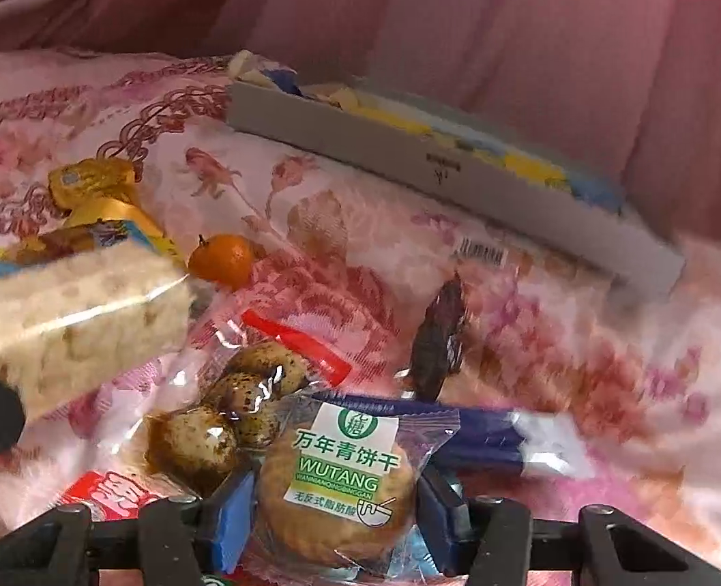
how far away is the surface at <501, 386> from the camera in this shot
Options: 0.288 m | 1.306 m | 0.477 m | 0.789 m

0.288 m

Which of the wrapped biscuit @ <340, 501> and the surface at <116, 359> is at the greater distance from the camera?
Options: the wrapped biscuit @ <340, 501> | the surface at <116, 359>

the surface at <116, 359>

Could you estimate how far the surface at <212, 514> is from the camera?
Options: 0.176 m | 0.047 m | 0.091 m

0.091 m

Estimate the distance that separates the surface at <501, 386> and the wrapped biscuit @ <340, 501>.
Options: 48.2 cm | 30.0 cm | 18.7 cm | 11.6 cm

18.7 cm

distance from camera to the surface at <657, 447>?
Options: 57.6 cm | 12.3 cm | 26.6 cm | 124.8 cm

26.6 cm

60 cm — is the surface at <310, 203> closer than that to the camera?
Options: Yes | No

Yes

